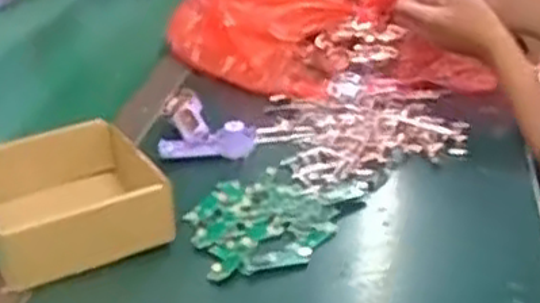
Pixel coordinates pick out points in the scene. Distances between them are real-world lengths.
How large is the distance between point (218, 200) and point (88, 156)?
129 mm

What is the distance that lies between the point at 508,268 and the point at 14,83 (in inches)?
25.36

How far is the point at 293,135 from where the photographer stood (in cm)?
88.7

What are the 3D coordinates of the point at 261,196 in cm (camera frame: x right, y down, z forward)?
(-0.7, 3.9, 77.5)

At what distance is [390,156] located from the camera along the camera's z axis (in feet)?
2.746

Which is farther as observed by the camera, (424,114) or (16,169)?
(424,114)

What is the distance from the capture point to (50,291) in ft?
2.249

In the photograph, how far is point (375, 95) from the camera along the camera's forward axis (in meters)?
0.945

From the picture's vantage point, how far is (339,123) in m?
0.874

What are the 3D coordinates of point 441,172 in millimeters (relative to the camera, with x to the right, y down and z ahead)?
(153, 19, 787)

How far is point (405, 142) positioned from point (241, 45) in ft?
0.801

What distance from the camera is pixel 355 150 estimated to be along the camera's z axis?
2.724ft

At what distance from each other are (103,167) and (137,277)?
0.155m

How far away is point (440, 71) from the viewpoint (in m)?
0.970

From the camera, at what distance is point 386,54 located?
1.034 m

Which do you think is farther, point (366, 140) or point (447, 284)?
point (366, 140)

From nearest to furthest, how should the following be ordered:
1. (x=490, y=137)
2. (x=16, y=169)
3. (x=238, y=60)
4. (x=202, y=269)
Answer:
(x=202, y=269)
(x=16, y=169)
(x=490, y=137)
(x=238, y=60)

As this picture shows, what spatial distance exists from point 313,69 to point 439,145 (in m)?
0.207

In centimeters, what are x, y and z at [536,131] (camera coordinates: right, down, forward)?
(29.5, -2.1, 96.8)

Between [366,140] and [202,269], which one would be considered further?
[366,140]

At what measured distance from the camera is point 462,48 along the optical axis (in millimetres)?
921

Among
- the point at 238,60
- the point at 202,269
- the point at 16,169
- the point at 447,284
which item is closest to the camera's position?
the point at 447,284

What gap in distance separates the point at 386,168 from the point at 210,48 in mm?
302
